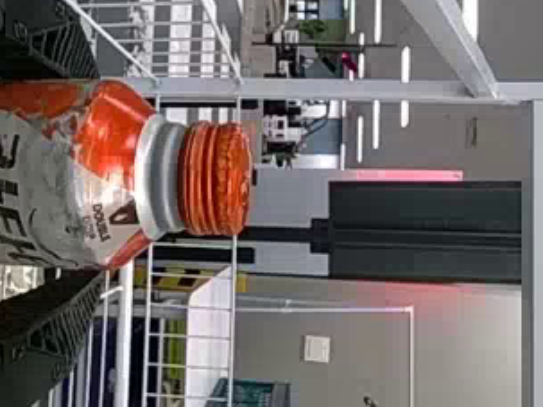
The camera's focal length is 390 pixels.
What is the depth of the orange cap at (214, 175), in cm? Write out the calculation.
Real size ≈ 3.6 cm
Opposite edges: (214, 122), (214, 233)
Size in pixels = 233 - 122 = 111 px
Distance = focal length × real size / size in pixels = 390 × 3.6 / 111 = 12.6 cm
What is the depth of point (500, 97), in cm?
31.6
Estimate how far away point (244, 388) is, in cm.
129.6
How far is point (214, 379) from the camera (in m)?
1.27
